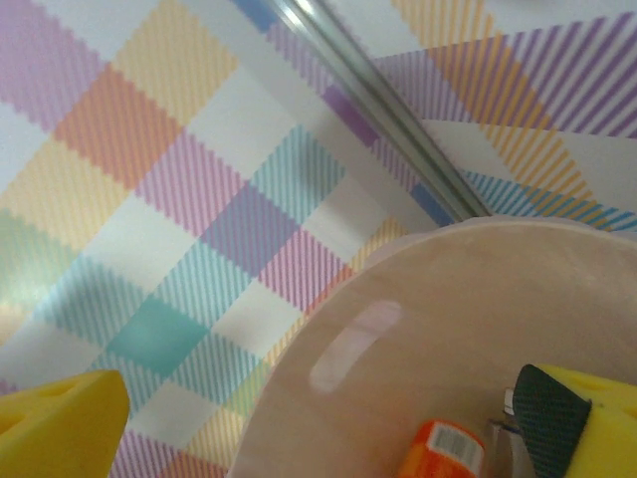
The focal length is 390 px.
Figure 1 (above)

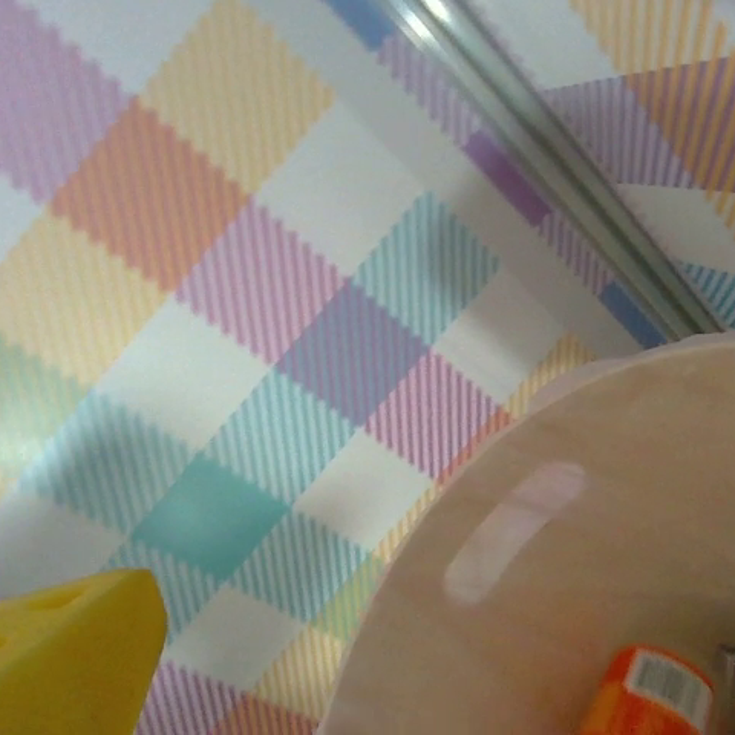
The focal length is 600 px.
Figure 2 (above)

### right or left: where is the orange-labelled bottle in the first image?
Right.

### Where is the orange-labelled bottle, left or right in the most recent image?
Right.

